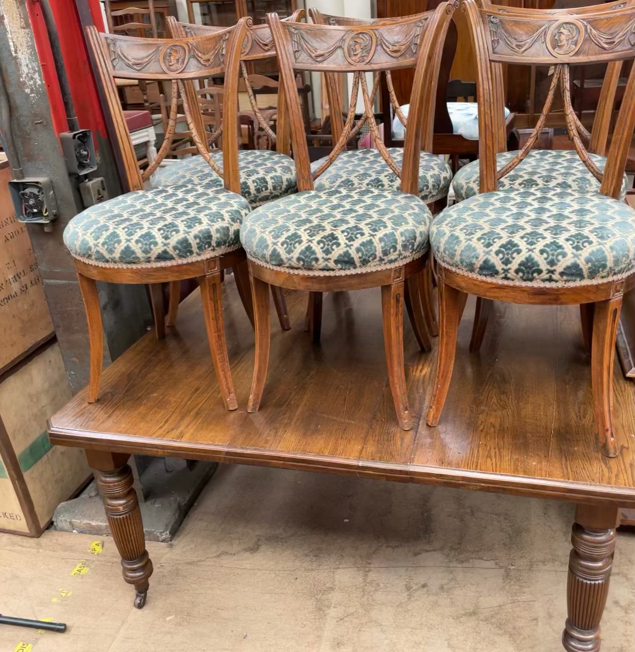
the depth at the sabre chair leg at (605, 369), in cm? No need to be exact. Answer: Somewhere near 223 centimeters.
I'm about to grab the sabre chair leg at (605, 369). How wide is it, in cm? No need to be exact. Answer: About 5 centimeters, judging by the image.
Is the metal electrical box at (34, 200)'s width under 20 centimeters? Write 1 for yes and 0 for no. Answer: 1
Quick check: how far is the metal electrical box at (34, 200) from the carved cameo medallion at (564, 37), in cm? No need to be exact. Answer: I get 145 centimeters.
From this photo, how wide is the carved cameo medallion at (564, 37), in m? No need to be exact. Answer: Roughly 0.09 meters.
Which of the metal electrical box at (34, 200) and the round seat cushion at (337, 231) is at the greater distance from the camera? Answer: It's the metal electrical box.
